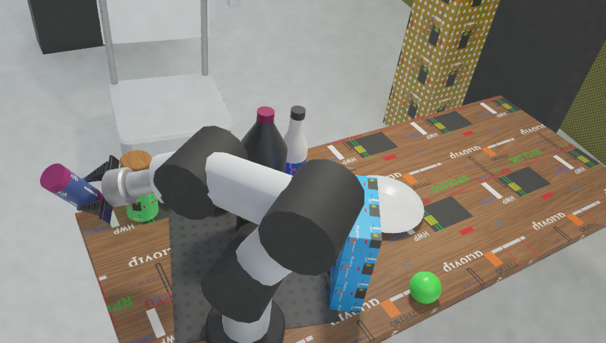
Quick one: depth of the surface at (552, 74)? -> 1.843 m
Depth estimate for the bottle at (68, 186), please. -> 0.798 m
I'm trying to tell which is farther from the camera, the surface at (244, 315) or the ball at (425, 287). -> the ball at (425, 287)
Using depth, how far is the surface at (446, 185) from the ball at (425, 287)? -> 0.385 m
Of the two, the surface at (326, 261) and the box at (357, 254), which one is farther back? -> the box at (357, 254)
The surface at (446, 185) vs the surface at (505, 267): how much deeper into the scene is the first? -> 0.186 m
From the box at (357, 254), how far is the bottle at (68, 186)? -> 0.471 m
